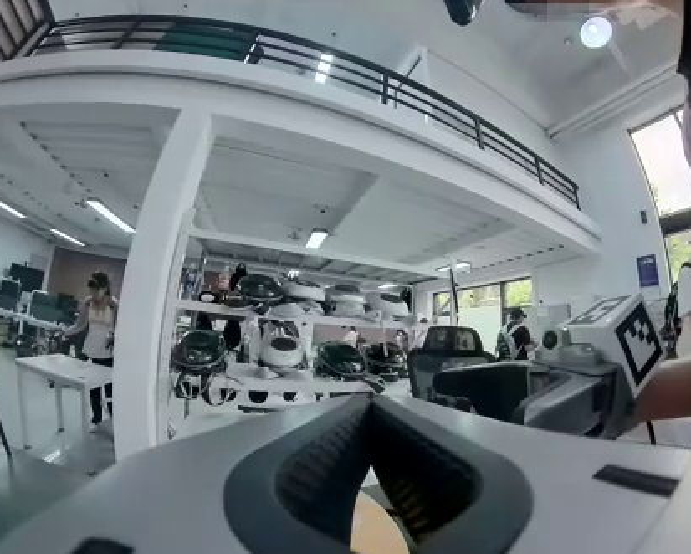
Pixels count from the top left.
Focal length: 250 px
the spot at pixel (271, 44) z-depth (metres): 1.8
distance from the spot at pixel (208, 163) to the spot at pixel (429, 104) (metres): 2.4
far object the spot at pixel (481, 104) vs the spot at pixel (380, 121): spot at pixel (481, 104)
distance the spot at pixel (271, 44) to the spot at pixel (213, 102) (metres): 1.1
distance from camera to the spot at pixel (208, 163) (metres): 2.3
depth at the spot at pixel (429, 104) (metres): 2.3
